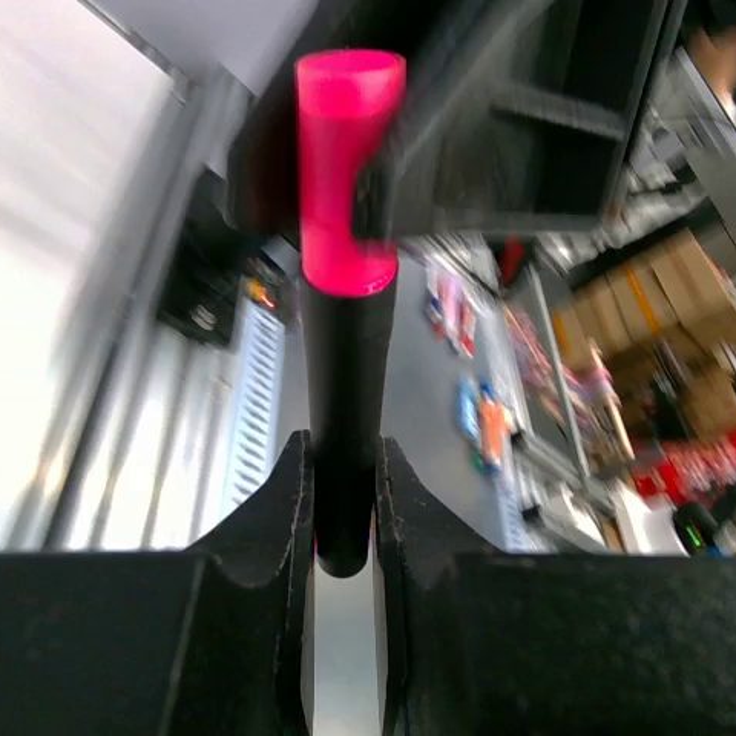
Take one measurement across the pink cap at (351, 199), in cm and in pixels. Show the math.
Physical span ≈ 3.4 cm
Edges: (351, 51), (351, 295)
Apparent span = 295 - 51 = 244 px
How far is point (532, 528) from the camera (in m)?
0.719
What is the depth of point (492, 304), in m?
1.012
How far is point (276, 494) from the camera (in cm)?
10.3
